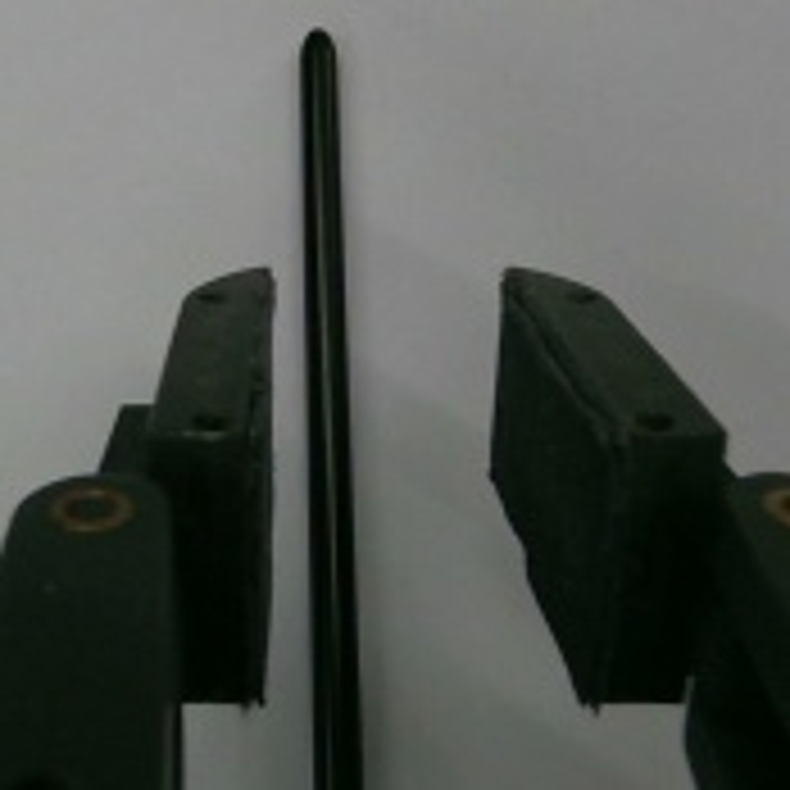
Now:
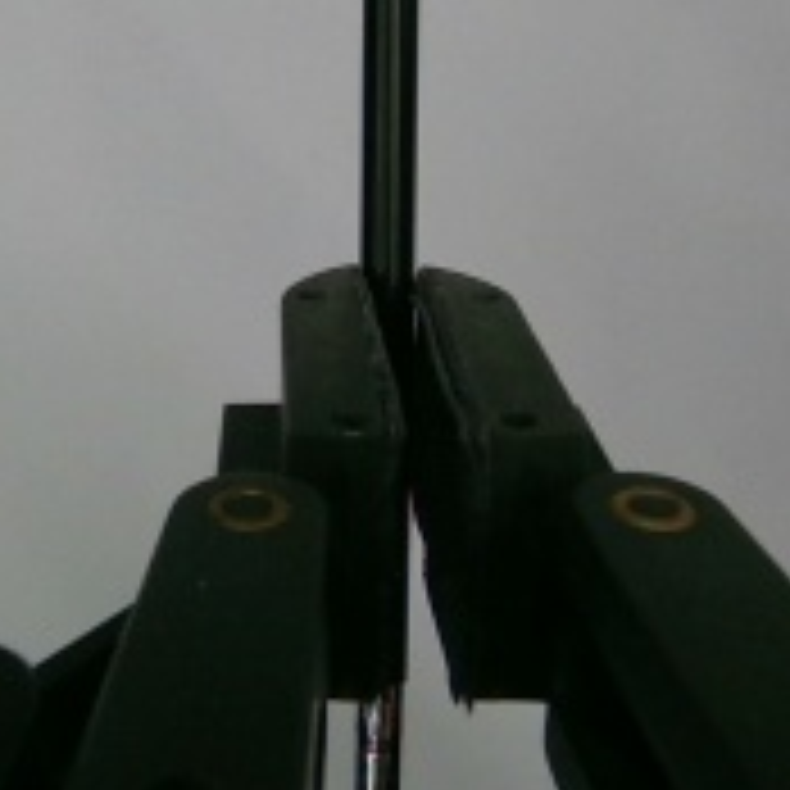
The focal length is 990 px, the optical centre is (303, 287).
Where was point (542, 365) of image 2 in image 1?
on the gripper
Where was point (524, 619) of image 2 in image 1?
on the gripper
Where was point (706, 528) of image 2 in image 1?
on the gripper
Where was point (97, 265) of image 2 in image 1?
out of view
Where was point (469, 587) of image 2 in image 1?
on the gripper
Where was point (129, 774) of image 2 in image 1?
on the gripper
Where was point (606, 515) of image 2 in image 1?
on the gripper
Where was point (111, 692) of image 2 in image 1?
on the gripper
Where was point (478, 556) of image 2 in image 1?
on the gripper
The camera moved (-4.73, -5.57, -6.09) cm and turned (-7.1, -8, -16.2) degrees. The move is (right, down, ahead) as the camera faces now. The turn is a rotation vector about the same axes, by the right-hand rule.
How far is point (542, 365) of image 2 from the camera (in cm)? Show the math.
Same point in image 1: it moves with the camera, so can't triangulate
Depth ≈ 8.6 cm
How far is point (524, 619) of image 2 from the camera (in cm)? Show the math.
Same point in image 1: it moves with the camera, so can't triangulate
Depth ≈ 7.6 cm
